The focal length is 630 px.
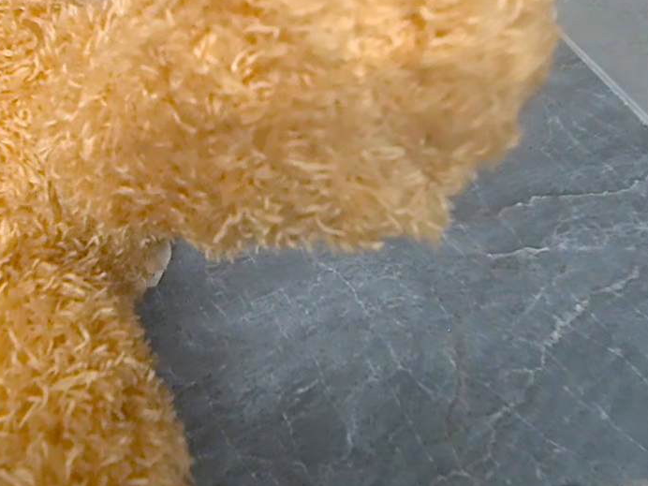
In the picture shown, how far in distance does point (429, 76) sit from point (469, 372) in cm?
15.4

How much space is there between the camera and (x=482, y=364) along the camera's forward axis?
23.1cm

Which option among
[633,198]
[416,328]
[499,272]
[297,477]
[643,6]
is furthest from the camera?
[643,6]

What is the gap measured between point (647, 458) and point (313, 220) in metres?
0.162

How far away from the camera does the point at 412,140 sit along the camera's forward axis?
3.92 inches

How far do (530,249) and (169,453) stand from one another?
7.22 inches

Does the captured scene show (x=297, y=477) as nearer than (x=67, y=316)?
No

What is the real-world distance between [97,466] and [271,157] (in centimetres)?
6.1

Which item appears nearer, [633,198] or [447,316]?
[447,316]

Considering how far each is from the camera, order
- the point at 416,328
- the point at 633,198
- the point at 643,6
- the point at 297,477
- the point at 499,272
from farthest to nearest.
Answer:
the point at 643,6 → the point at 633,198 → the point at 499,272 → the point at 416,328 → the point at 297,477

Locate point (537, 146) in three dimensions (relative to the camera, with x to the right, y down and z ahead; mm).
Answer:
(98, -44, 307)

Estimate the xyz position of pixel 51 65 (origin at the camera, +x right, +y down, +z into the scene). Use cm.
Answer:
(-7.0, -4.2, 14.9)

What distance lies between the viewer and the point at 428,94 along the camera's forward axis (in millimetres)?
94

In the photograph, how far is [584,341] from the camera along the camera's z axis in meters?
0.243

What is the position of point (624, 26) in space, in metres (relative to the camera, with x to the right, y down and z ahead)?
(0.181, -0.126, 0.400)

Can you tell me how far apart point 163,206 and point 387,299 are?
0.133 metres

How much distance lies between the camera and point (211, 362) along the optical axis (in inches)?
8.48

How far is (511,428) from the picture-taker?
0.219m

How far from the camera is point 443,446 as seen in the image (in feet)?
0.694

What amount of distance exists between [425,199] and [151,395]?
67 mm

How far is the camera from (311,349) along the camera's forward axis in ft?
0.737

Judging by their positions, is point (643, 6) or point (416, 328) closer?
point (416, 328)

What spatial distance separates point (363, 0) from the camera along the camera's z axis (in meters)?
0.088
